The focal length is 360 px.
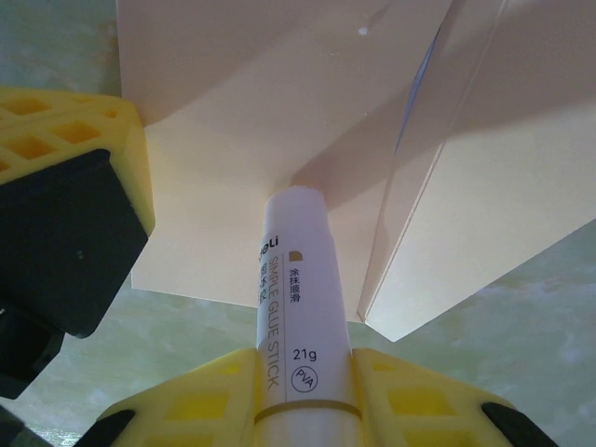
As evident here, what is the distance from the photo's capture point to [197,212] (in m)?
0.141

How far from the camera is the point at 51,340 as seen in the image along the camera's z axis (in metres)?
0.104

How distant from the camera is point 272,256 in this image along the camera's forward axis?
106 millimetres

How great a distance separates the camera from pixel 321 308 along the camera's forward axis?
3.58 inches

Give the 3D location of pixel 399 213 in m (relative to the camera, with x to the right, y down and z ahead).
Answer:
(0.039, -0.004, 0.143)

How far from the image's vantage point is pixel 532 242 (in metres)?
0.152

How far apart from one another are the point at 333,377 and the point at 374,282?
8.8 centimetres

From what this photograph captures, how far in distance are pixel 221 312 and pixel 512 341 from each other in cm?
15.0

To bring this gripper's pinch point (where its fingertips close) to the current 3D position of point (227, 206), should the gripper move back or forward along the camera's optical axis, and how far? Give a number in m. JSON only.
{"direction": "forward", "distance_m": 0.046}

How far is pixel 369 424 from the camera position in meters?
0.066

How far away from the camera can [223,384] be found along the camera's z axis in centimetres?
7.3

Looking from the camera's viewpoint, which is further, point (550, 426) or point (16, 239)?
point (550, 426)

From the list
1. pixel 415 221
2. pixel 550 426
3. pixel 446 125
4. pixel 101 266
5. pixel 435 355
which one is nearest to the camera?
pixel 101 266

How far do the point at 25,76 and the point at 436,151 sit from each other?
0.140m

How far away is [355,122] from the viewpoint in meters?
0.122

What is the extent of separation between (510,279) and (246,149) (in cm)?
13.0

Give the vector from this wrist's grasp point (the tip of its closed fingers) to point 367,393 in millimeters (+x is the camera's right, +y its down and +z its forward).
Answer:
(11, -4, -23)

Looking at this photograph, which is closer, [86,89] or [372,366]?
[372,366]

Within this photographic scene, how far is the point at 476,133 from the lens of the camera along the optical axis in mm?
125

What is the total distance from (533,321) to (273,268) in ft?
0.488

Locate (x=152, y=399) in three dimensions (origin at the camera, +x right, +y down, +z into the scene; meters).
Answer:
(-0.028, 0.033, 0.068)

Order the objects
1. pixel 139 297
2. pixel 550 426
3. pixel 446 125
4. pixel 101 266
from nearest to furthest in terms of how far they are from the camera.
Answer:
pixel 101 266
pixel 446 125
pixel 139 297
pixel 550 426

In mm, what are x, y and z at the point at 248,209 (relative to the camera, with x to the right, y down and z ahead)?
(-20, -6, 140)

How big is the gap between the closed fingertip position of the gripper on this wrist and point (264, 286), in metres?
0.024

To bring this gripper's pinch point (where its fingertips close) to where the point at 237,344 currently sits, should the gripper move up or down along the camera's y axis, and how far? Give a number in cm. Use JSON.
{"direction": "down", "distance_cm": 2.6}

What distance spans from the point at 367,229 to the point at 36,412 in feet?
0.787

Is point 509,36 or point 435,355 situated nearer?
point 509,36
